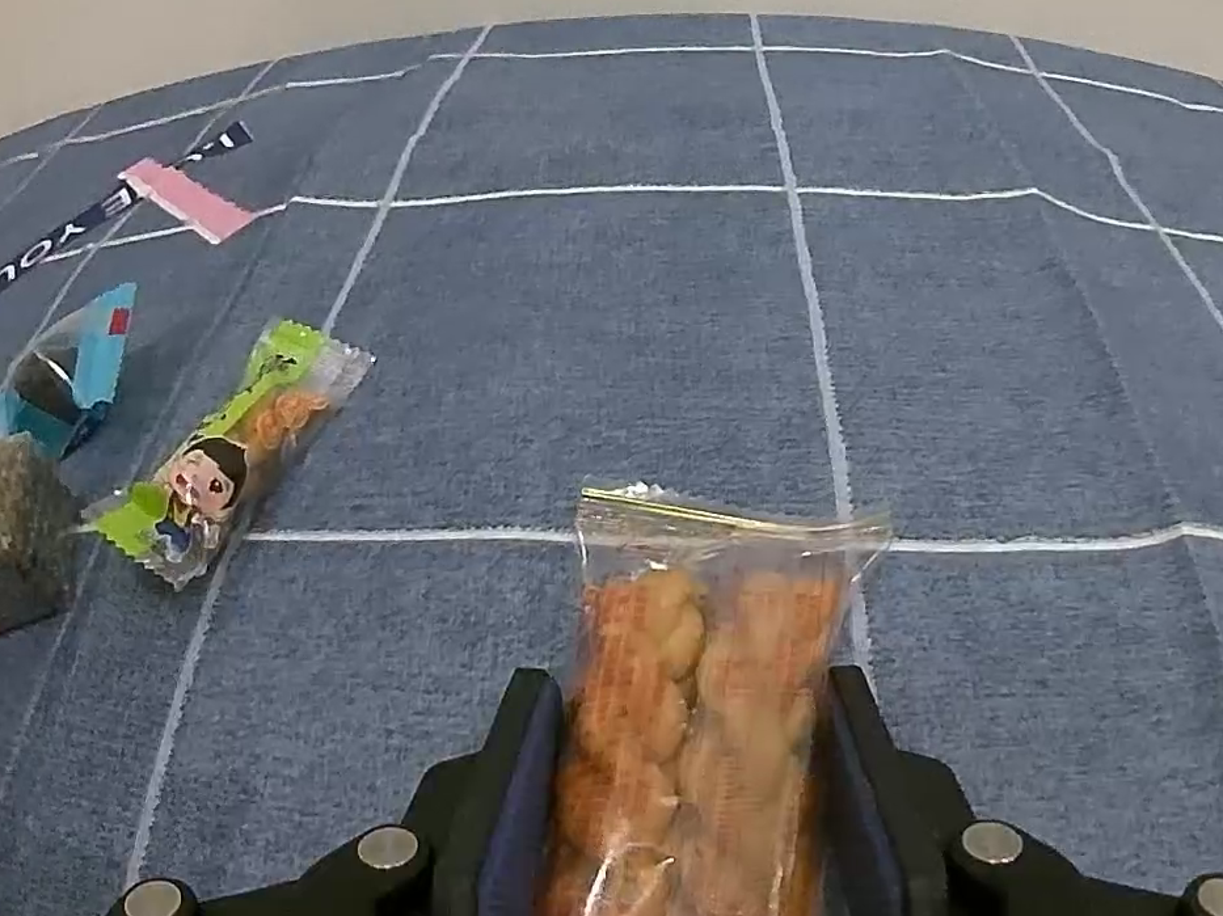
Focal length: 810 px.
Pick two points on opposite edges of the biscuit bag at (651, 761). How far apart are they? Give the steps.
Actual size ≈ 3.4 cm
Edge pixels: (562, 750), (815, 782)
Size in the image = √((815 − 562)² + (782 − 750)²) = 255 px
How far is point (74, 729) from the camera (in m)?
0.121
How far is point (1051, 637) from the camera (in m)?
0.134
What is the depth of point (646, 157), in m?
0.240
